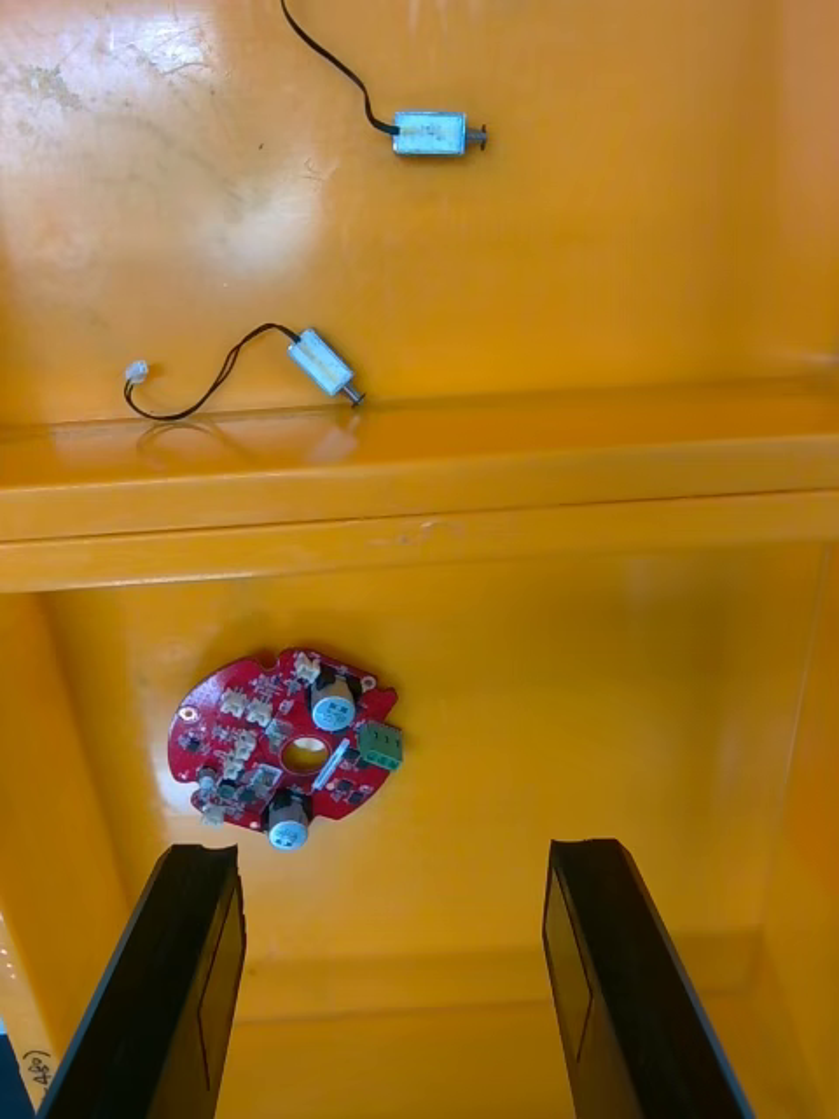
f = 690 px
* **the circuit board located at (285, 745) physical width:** 10 centimeters.
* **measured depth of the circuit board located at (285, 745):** 27 centimeters.
